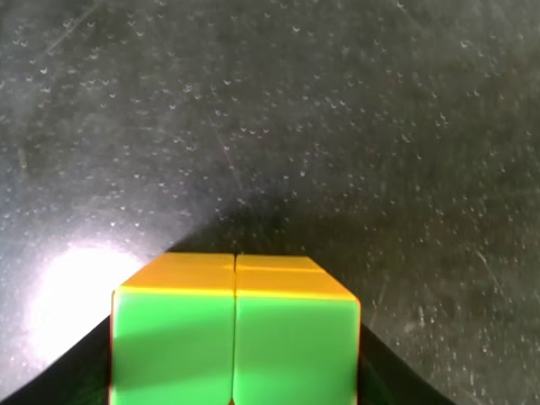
What's farther from the viewpoint: the colour cube at 235,333 or the spot at 519,312?
The spot at 519,312, I'd say.
what depth is the spot at 331,23 at
Roughly 12.6 centimeters.
How much is the distance from the spot at 97,47 to the colour cube at 235,333?
Straight line: 10.5 centimeters.
please estimate depth for the spot at 514,200
Around 12.8 centimeters.
How far does the camera sit from the spot at 97,47?
It's 12.0 centimeters away.
From where this photo was taken, how far away is the spot at 484,271?
The camera is 12.7 centimeters from the spot at 484,271.
What is the direct line distance between the spot at 138,163 and the spot at 331,23?
approx 8.0 centimeters
